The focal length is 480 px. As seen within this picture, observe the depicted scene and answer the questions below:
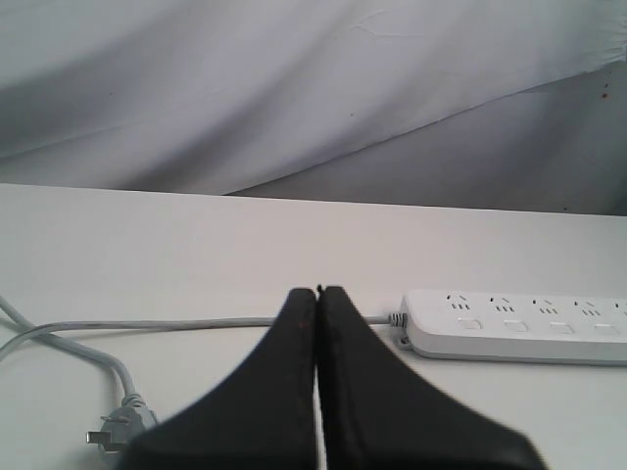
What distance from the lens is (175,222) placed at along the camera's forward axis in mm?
601

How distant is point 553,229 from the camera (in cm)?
68.1

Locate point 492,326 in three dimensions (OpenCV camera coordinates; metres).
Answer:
(0.156, 0.098, 0.420)

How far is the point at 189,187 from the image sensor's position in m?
0.876

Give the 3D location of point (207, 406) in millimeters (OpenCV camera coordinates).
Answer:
(-14, 26, 66)

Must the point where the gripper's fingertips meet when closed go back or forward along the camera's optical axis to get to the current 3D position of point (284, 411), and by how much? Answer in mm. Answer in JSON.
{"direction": "back", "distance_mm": 56}

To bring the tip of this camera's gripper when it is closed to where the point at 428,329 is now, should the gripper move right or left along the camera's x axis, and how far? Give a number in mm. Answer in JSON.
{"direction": "right", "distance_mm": 97}

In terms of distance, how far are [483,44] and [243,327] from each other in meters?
0.686

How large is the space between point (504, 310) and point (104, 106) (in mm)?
669

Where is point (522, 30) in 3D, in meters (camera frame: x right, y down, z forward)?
(0.368, -0.319, 0.851)

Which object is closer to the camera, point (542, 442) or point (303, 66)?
point (542, 442)

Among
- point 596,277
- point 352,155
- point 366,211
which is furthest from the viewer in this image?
point 352,155

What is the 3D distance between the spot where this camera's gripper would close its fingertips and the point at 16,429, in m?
0.301

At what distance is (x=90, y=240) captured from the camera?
54.5 cm

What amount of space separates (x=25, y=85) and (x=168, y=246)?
16.39 inches

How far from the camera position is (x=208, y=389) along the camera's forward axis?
364mm

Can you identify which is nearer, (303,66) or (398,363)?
(398,363)

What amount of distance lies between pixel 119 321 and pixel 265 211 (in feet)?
0.885

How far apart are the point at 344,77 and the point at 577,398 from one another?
2.028ft

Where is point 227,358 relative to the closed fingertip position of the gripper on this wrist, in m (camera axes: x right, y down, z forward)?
(-0.070, 0.087, 0.275)

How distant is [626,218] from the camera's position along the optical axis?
2.421 feet

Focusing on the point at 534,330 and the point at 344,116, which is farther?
the point at 344,116

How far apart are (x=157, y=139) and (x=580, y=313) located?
0.672 m

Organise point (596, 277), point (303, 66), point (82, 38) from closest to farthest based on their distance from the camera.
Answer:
point (596, 277), point (82, 38), point (303, 66)

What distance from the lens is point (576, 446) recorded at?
0.347 meters

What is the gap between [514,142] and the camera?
3.072 ft

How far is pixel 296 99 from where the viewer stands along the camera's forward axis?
0.848m
